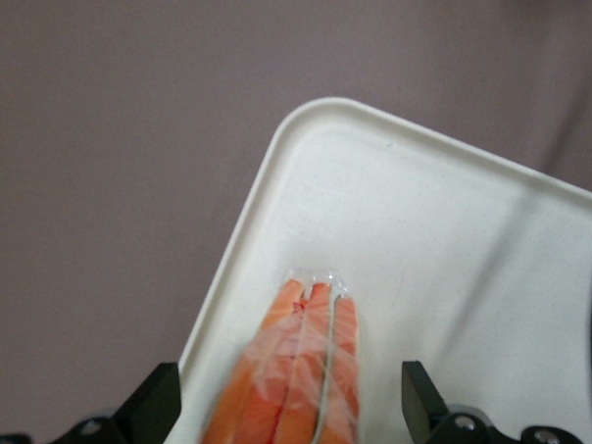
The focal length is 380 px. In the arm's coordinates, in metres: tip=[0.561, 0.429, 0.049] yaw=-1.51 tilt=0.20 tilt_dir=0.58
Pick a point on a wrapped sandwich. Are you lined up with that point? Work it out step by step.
Wrapped sandwich: at (304, 393)
Going straight down, the gripper lands at: (294, 365)
Offset right in the image ≈ 0.004 m
Offset up in the image ≈ -0.009 m
Image right, in the arm's axes = (cos(yaw), sin(yaw)) = (cos(-1.51), sin(-1.51)) = (0.061, -0.998)
Image up, in the arm's axes = (-sin(yaw), cos(yaw)) = (0.998, 0.061)
Move = offset right · image right + offset up · image up = 0.004 · (0.061, -0.998) + (-0.009) · (0.998, 0.061) = (-0.009, -0.005) m
Goal = tip + move = (0.561, 0.429) + (-0.009, -0.005) = (0.552, 0.424) m
Length of the move = √((-0.009)² + (-0.005)²) = 0.010 m
Lined up (within 0.02 m)? 0.010 < 0.02, so yes
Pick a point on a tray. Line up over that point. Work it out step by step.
Tray: at (460, 246)
Going straight down, the gripper lands at: (294, 365)
Offset right in the image ≈ 0.081 m
Offset up in the image ≈ 0.048 m
Image right, in the arm's axes = (cos(yaw), sin(yaw)) = (cos(-1.51), sin(-1.51)) = (0.061, -0.998)
Image up, in the arm's axes = (-sin(yaw), cos(yaw)) = (0.998, 0.061)
Move = offset right · image right + offset up · image up = 0.081 · (0.061, -0.998) + 0.048 · (0.998, 0.061) = (0.053, -0.078) m
Goal = tip + move = (0.561, 0.429) + (0.053, -0.078) = (0.614, 0.351) m
Length of the move = √(0.053² + (-0.078)²) = 0.094 m
Lined up already (within 0.02 m)? 0.094 ≥ 0.02, so no
